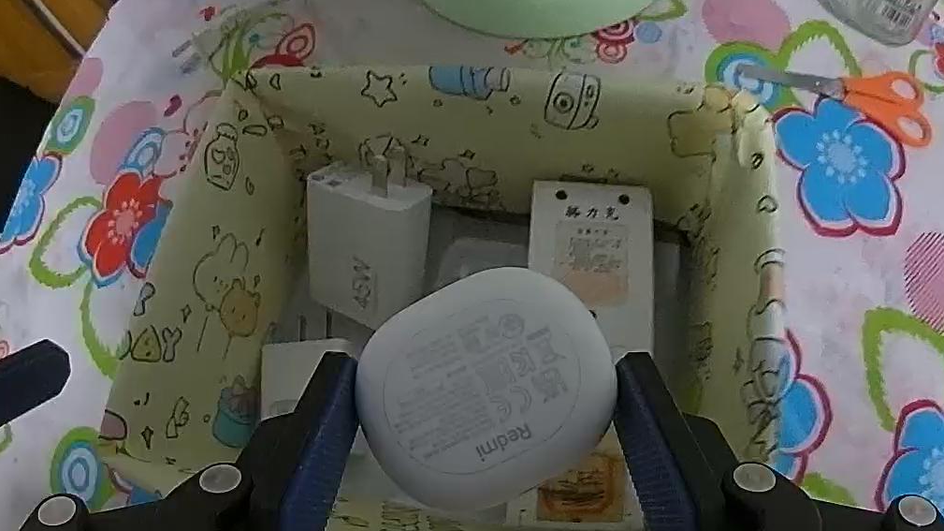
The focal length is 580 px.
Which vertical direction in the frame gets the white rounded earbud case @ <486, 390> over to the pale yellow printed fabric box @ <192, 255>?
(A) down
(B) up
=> B
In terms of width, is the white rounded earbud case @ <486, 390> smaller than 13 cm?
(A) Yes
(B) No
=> A
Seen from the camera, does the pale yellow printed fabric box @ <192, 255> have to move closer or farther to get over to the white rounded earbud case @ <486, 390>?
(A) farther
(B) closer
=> B
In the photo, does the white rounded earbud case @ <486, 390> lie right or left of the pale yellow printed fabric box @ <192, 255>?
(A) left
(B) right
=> B
